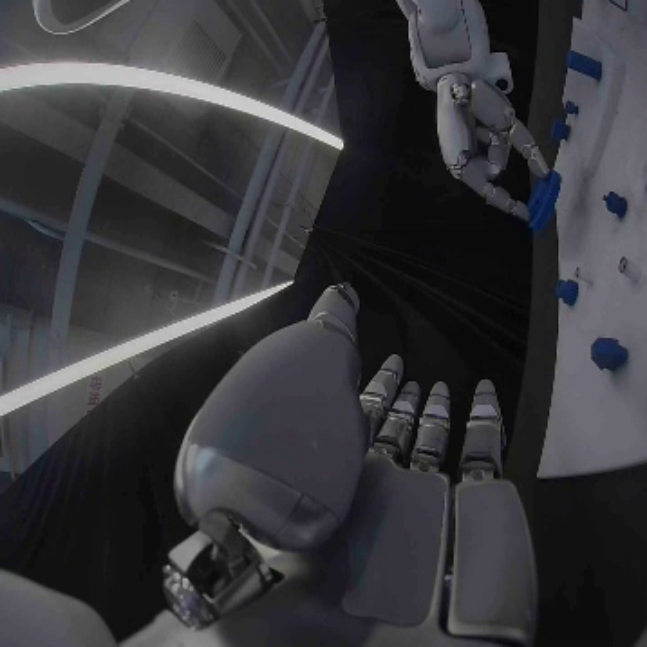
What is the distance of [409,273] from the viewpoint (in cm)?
111.0

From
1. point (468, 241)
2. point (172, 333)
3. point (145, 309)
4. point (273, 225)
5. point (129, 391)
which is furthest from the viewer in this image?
point (273, 225)

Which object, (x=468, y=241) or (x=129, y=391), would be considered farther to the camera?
(x=468, y=241)

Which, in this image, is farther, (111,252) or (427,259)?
(111,252)

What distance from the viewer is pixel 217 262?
237.0 cm

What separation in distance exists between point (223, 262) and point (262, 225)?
52.8 centimetres

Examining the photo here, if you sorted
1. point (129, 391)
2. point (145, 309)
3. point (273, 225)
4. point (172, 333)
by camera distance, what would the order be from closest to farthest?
point (129, 391)
point (172, 333)
point (145, 309)
point (273, 225)

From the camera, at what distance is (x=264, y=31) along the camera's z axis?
6.191ft

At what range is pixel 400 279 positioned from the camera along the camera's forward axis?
112.5 cm

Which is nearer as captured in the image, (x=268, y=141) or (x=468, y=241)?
(x=468, y=241)

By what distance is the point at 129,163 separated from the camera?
140.6cm

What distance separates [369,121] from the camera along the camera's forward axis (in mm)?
1341

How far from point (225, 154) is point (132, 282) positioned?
1309mm

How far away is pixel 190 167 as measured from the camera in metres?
1.857

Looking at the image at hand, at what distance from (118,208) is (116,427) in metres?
1.601

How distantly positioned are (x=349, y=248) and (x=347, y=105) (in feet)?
2.587

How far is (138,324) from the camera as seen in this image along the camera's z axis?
1.949m

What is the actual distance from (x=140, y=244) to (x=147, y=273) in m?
0.244

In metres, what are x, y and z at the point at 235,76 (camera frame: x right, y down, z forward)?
(-0.869, -1.942, 1.876)

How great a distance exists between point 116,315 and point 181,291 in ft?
2.144

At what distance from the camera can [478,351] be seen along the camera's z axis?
85.7 centimetres

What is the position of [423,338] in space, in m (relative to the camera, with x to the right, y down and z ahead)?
(0.410, 0.054, 0.970)

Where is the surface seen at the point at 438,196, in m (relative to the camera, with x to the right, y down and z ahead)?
(0.603, -0.525, 1.147)
